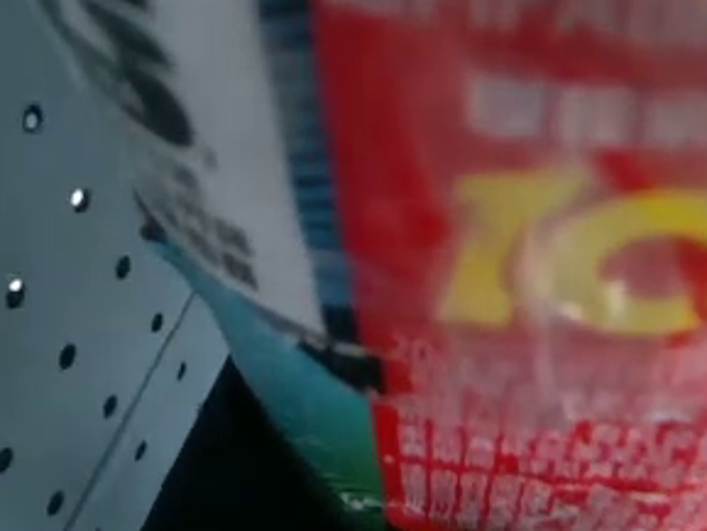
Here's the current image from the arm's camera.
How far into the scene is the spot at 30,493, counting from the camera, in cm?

18 cm

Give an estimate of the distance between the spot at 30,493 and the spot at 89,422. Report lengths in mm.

22 mm

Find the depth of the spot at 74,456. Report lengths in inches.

7 in

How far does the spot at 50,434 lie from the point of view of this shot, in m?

0.18 m

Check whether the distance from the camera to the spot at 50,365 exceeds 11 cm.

yes

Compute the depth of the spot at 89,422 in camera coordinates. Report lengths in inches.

8 in

